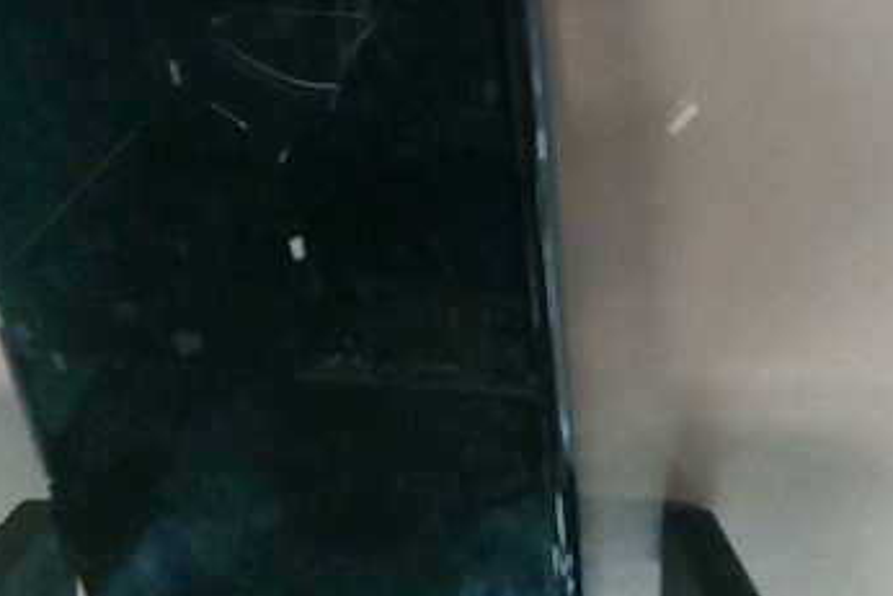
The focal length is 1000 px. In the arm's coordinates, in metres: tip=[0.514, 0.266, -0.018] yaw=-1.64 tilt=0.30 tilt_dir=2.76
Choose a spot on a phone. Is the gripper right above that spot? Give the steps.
Phone: pixel (287, 218)
Spot straight below the gripper: (379, 529)
Offset right in the image ≈ -0.004 m
Offset up in the image ≈ 0.071 m
Image right, in the arm's axes = (cos(yaw), sin(yaw)) = (cos(-1.64), sin(-1.64)) = (-0.069, -0.998)
Image up, in the arm's axes = (-sin(yaw), cos(yaw)) = (0.998, -0.069)
Move = offset right · image right + offset up · image up = -0.004 · (-0.069, -0.998) + 0.071 · (0.998, -0.069) = (0.071, -0.001) m
Target = tip + move = (0.514, 0.266) + (0.071, -0.001) = (0.585, 0.265) m
Distance to move = √(0.071² + (-0.001)²) = 0.071 m
Lined up (within 0.02 m)? 0.071 ≥ 0.02, so no
